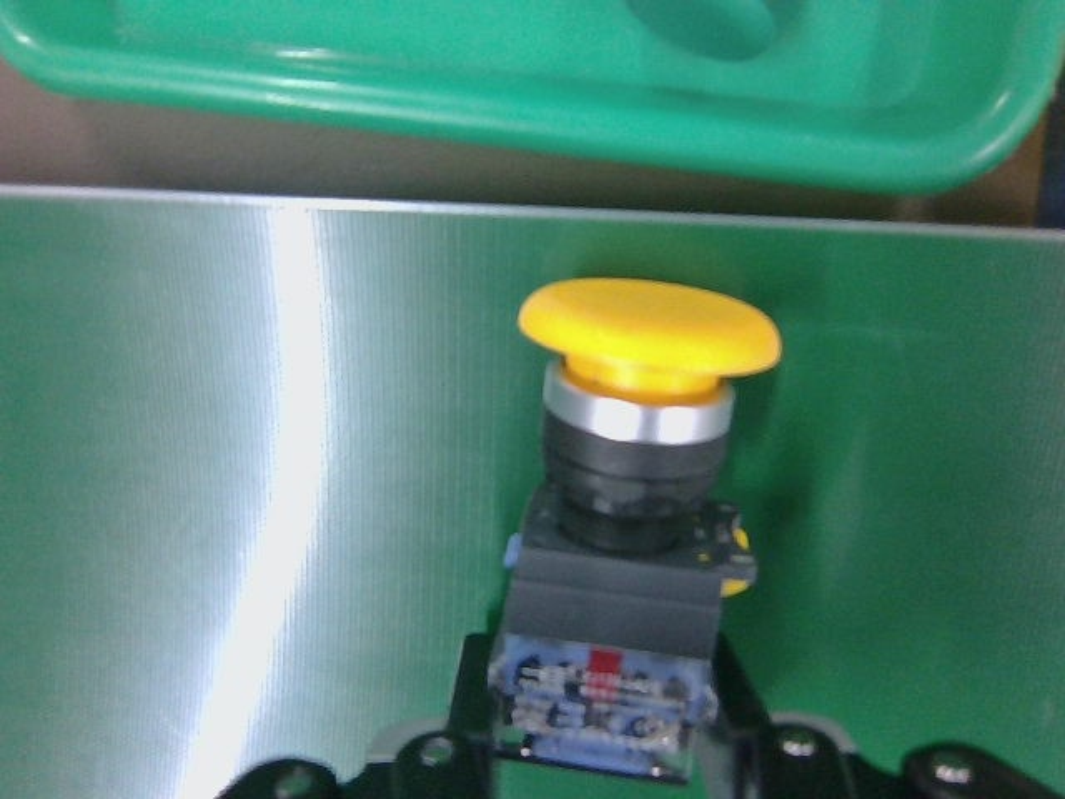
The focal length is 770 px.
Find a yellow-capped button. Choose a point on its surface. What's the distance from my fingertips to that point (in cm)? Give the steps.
Where the fingertips would meet: pixel (592, 678), depth ≈ 16.0 cm
Yellow-capped button: pixel (649, 342), depth ≈ 11.7 cm
Ahead = object depth - fingertip depth = 11.7 - 16.0 = -4.3 cm
Right of the fingertips ≈ 0.5 cm
Down from the fingertips ≈ -6.6 cm
Distance = √(ahead² + right² + down²) = √((-4.3)² + 0.5² + (-6.6)²) = 7.9 cm
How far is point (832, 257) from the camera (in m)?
0.134
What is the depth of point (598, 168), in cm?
19.9
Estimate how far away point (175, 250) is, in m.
0.145
